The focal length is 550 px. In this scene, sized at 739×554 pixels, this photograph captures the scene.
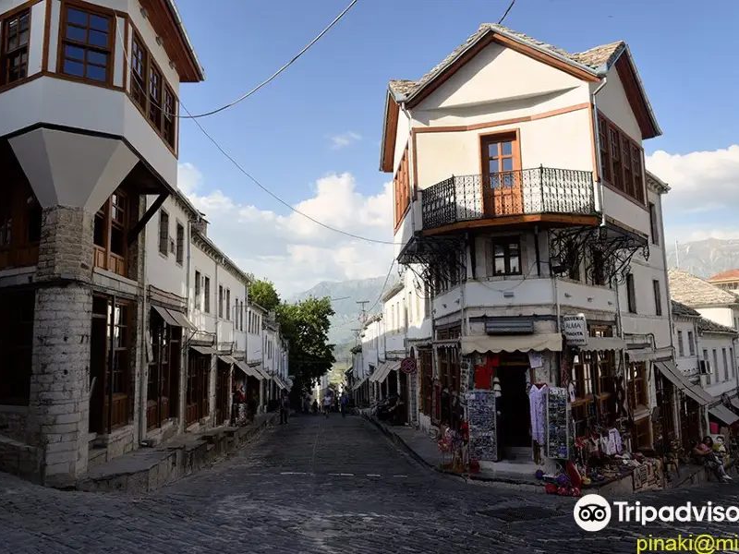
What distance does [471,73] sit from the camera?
14558mm

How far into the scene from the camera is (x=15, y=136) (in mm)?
10346

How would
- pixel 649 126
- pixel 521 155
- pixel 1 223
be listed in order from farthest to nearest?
pixel 649 126 → pixel 521 155 → pixel 1 223

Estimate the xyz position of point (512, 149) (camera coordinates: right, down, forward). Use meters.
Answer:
(3.75, -3.36, 14.44)

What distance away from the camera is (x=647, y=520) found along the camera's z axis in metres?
8.87

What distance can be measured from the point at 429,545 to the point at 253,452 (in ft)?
35.8

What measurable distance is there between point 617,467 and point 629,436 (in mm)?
2974

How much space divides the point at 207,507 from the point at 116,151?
22.6 ft

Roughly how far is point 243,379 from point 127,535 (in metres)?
21.1

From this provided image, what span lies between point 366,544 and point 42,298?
7.48m

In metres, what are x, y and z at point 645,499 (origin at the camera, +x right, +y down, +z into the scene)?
(5.63, 4.53, 11.24)

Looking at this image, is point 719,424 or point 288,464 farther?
point 719,424

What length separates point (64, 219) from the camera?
34.6 feet

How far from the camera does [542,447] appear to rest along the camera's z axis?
1237cm

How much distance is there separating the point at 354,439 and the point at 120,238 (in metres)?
11.1

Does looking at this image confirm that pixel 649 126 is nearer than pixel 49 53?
No

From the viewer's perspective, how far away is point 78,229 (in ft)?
34.9

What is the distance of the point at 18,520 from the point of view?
7678 mm

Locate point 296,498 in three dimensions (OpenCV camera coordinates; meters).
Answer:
(-1.32, 3.99, 9.88)

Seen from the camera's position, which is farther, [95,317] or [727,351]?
[727,351]

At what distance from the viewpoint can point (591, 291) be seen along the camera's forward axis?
582 inches

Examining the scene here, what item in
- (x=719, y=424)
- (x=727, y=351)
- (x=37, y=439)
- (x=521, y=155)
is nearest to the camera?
(x=37, y=439)

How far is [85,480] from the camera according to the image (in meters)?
9.81
